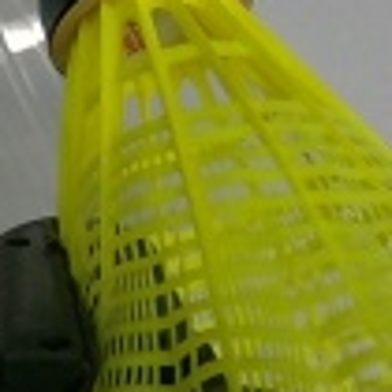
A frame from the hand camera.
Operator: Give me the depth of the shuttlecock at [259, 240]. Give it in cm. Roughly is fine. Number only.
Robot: 9
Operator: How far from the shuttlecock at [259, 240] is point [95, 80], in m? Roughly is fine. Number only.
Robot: 0.03
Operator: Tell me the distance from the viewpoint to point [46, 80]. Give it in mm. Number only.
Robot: 208
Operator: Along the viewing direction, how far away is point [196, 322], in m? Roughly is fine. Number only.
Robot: 0.08
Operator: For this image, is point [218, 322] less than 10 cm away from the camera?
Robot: Yes
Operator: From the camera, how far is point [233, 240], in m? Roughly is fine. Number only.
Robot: 0.09
